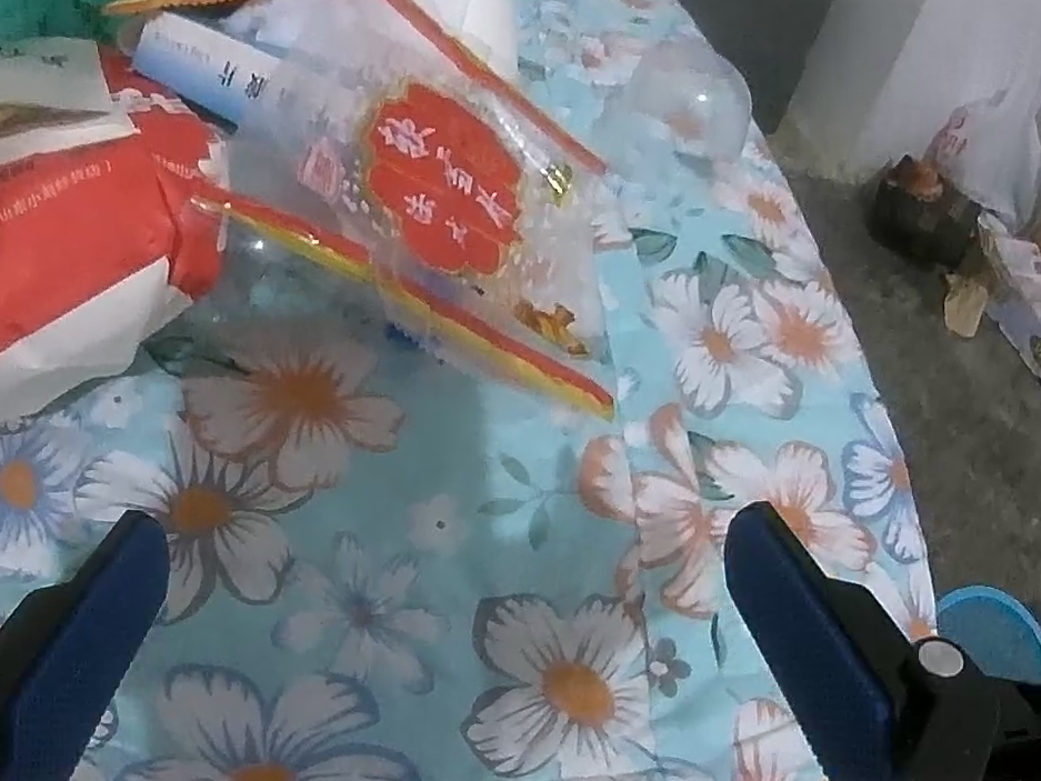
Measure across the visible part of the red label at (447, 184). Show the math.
Physical size ≈ 6.5 cm
Opposite edges: (383, 102), (507, 262)
Size in the image = √((507 - 383)² + (262 - 102)²) = 202 px
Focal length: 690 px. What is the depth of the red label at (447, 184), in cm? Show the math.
Distance from the camera = focal length × physical size / size in the image = 690 × 6.5 / 202 = 22.2 cm
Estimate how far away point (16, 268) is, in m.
0.147
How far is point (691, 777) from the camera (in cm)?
14.8
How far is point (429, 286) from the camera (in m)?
0.175
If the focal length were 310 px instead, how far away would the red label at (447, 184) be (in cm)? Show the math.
Distance from the camera = focal length × physical size / size in the image = 310 × 6.5 / 202 = 10.0 cm
